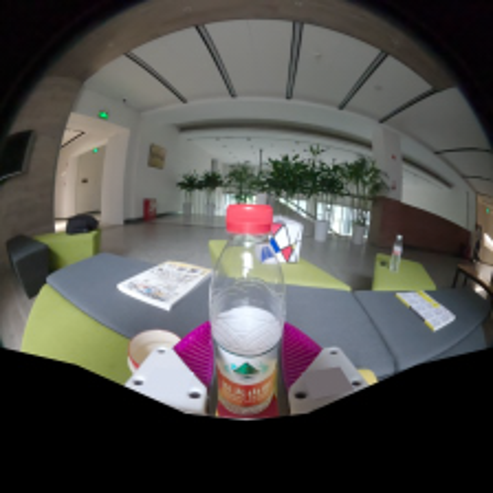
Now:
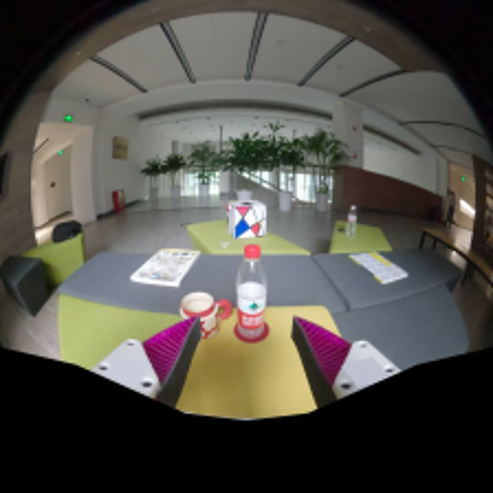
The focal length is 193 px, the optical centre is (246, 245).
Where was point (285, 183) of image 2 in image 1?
[321, 213]
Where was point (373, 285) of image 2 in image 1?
[424, 332]
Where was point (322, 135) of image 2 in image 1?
[362, 162]
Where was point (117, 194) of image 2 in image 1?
[149, 203]
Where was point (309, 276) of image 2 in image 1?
[350, 319]
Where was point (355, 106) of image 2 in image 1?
[394, 134]
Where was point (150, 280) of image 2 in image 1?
[138, 294]
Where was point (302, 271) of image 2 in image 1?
[341, 312]
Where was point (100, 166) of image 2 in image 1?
[133, 171]
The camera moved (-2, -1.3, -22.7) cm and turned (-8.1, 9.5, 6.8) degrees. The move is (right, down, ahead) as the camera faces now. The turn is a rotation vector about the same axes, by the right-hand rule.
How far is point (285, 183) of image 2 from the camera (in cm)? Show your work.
In image 1: (321, 213)
Lens distortion: small
With the camera's turn undone = (321, 213) rotated by (8.1, -9.5, -6.8) degrees = (282, 180)
Disparity in x = 282 − 285 = -3 px, too small to triangulate
Depth ≈ 553.9 cm
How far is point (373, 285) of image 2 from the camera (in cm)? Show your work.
In image 1: (424, 332)
Lens distortion: too large to triangulate
Depth ≈ 70.8 cm
